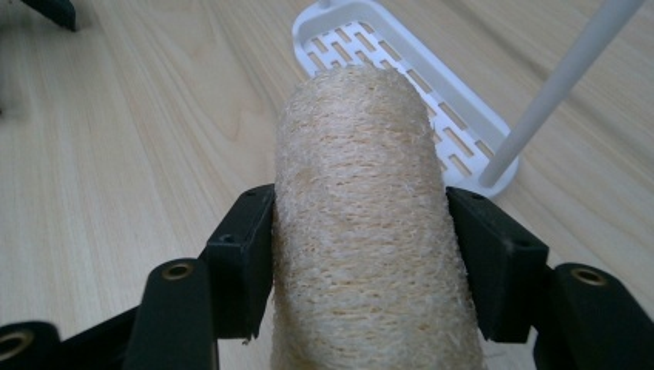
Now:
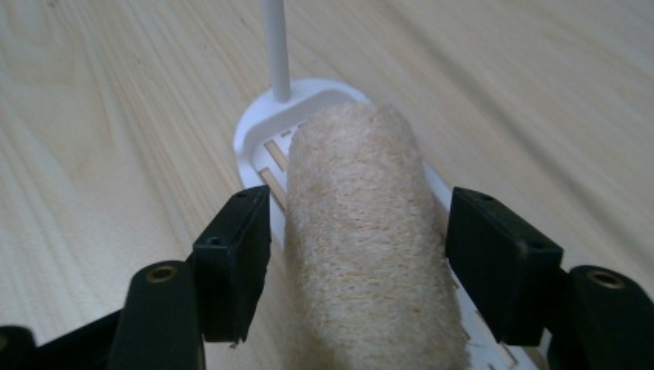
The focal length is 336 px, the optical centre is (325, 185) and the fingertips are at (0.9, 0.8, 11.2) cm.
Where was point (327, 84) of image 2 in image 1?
out of view
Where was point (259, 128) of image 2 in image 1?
[309, 24]
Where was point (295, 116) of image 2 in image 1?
[333, 20]
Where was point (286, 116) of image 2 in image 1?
[326, 18]
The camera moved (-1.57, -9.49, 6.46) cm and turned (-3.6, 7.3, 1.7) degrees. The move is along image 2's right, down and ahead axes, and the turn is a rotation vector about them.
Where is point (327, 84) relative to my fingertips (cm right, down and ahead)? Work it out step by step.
In image 1: out of view, so can't triangulate
Estimated depth: about 15.1 cm
Right of the camera = (x - centre x) * depth / focal length = (327 - 325) * 15.1 / 336 = 0.1 cm
Down from the camera = (y - centre y) * depth / focal length = (84 - 185) * 15.1 / 336 = -4.5 cm
From the fingertips = (right, down, depth) - fingertips = (0.1, -4.5, 15.1) - (0.9, 0.8, 11.2) = (-0.8, -5.3, 3.9) cm
If I closed now, would that point be between the fingertips? no
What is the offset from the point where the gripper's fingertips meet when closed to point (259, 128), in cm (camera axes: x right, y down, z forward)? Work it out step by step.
In image 1: (309, 24)
Lens distortion: small
With the camera's turn undone = (309, 24) rotated by (3.6, -7.3, -1.7) degrees = (259, -4)
Parallax in y = -4 - 128 = -132 px
Pixels from centre = -4 - 185 = -189 px
Depth = (focal length * move down - pixels from centre * move ahead) / parallax = (336 * (-9.49) - (-189) * 6.46) / (-132) = (-3188.64 - (-1220.94)) / (-132) = -1967.7 / (-132) = 14.9 cm
Right of the camera = (x - centre x) * depth / focal length = (259 - 325) * 14.9 / 336 = -2.9 cm
Down from the camera = (y - centre y) * depth / focal length = (128 - 185) * 14.9 / 336 = -2.5 cm
From the fingertips = (right, down, depth) - fingertips = (-2.9, -2.5, 14.9) - (0.9, 0.8, 11.2) = (-3.8, -3.3, 3.7) cm
If I closed now, would that point be between the fingertips? no
